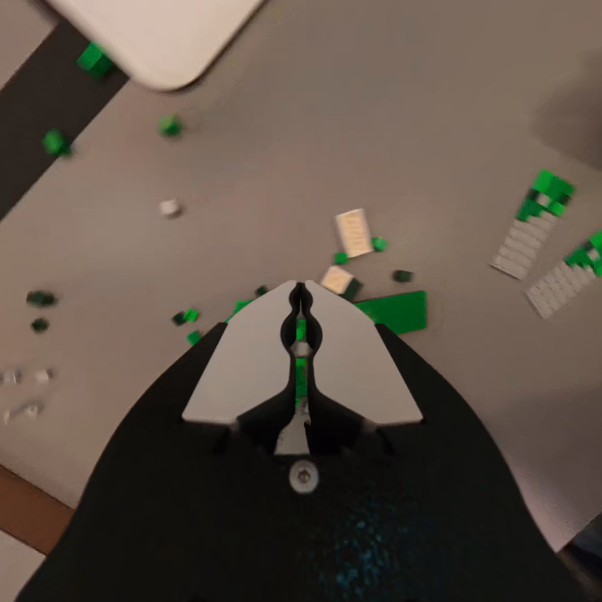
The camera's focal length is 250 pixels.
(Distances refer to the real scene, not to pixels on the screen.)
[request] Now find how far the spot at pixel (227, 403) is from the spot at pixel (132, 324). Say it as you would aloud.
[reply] one hundred sixty-five millimetres
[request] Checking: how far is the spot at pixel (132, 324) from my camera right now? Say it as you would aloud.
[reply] one hundred ninety-two millimetres
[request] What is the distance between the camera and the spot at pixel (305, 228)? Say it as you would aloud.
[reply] one hundred ninety-three millimetres
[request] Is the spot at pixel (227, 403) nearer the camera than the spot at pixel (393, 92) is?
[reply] yes
